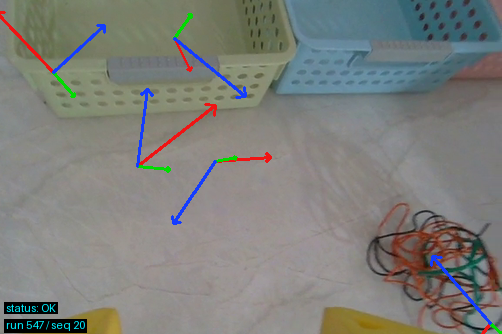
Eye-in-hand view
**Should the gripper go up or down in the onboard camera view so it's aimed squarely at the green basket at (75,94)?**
up

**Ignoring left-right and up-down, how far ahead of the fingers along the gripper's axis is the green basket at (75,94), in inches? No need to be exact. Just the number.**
8

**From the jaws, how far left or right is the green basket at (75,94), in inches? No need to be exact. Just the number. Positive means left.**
4

